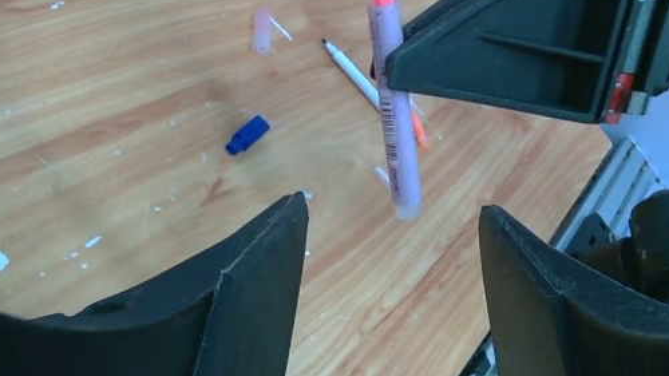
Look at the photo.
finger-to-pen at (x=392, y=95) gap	4.6 cm
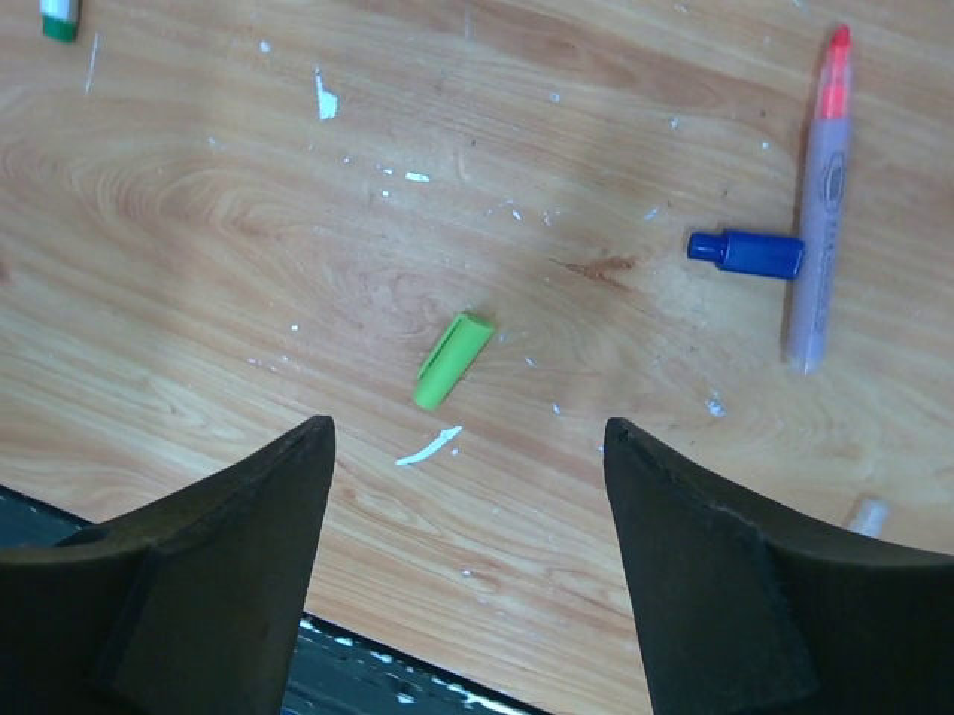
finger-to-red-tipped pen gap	13.2 cm
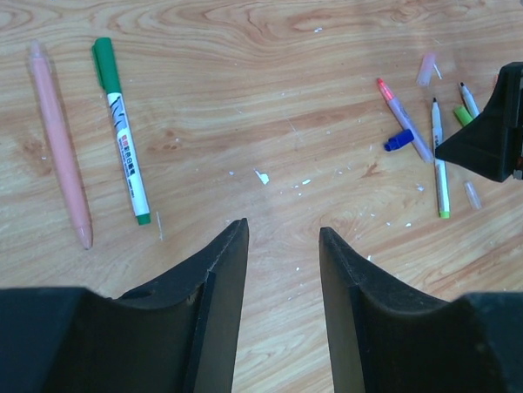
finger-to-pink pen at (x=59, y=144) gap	17.9 cm
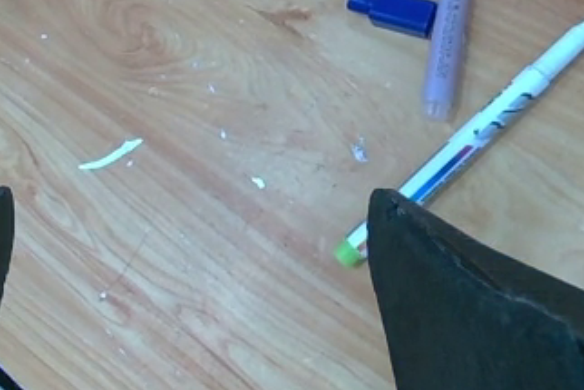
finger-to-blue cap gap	16.1 cm
